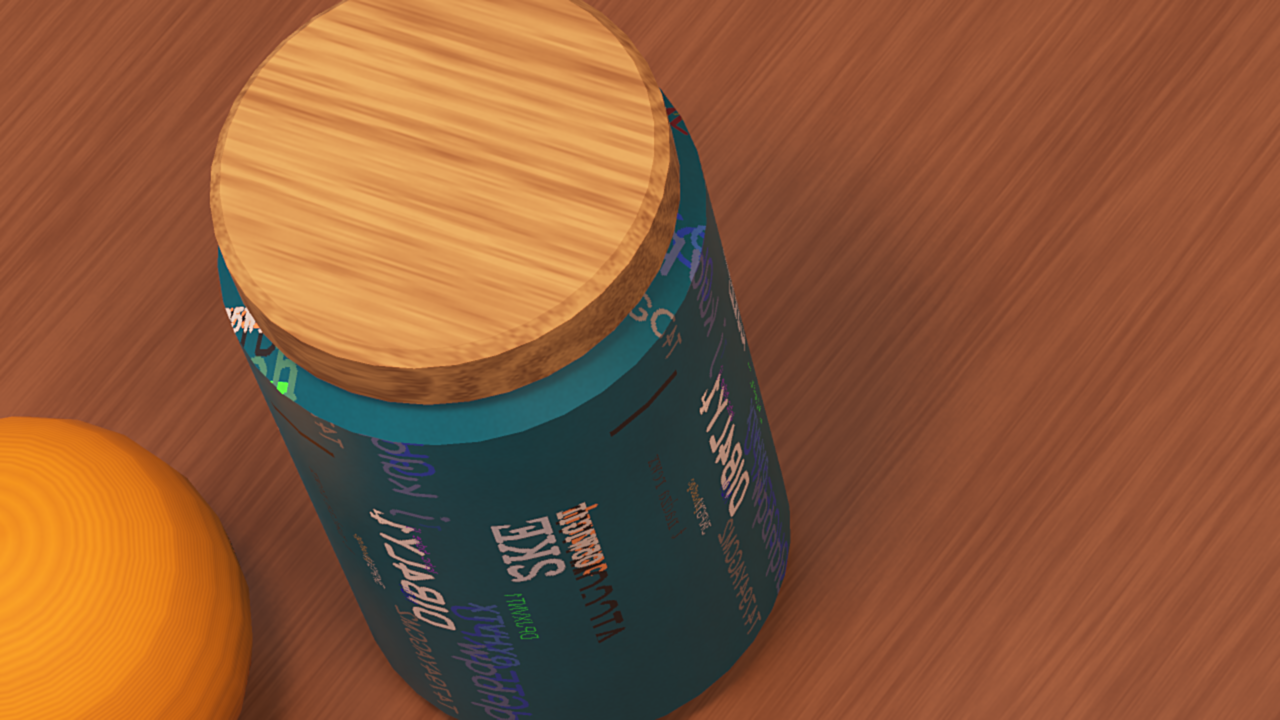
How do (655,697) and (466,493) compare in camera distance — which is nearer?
(466,493)

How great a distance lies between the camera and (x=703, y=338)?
0.699 metres

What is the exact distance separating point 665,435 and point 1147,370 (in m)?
0.126

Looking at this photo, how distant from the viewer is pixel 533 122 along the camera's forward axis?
2.233ft

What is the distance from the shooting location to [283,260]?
2.215ft

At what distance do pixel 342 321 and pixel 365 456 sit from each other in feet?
0.094

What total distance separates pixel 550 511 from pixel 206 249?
0.520 ft

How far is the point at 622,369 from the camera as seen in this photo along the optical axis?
0.680 m

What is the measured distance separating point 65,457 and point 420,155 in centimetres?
10.0

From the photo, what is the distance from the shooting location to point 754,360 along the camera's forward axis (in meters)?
0.807

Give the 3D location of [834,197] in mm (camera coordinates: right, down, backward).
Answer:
(35, -30, -822)

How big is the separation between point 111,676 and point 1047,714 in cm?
15.8

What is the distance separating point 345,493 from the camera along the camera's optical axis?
2.321ft

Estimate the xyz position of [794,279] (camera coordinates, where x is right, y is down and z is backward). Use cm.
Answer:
(2.8, -1.4, -81.5)

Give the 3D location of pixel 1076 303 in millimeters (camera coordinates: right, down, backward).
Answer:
(77, -10, -803)

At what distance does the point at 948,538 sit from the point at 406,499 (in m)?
0.125

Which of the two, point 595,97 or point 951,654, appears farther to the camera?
point 951,654

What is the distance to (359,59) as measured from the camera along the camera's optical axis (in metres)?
0.691

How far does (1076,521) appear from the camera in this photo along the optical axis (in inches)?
30.78

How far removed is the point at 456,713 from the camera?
77.2 cm
